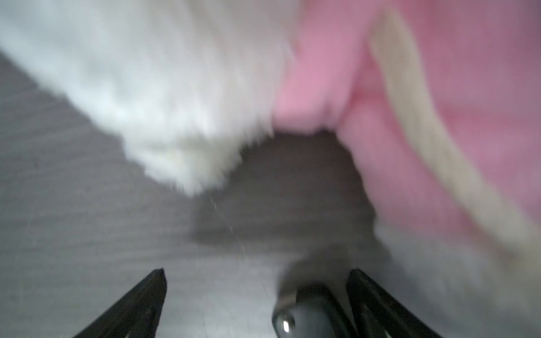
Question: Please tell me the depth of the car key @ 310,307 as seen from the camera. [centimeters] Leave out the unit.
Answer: 9.0

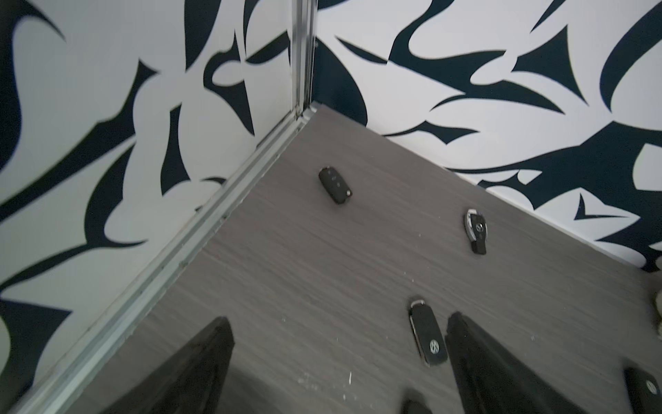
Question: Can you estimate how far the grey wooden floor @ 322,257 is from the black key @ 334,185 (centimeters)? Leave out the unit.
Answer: 11.4

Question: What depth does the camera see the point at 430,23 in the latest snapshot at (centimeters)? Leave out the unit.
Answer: 34.5

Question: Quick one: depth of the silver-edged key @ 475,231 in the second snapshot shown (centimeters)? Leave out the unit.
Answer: 40.0

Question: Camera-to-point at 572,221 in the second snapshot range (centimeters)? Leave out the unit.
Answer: 46.1

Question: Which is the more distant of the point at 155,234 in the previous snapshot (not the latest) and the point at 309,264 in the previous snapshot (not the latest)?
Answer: point at 155,234 in the previous snapshot (not the latest)

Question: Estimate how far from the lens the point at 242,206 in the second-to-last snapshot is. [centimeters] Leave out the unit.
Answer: 11.5

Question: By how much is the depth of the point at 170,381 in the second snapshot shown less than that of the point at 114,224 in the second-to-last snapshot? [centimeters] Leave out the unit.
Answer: 6.9

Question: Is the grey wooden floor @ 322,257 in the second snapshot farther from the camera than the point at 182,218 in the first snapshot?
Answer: Yes

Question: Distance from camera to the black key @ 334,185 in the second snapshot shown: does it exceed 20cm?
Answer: Yes

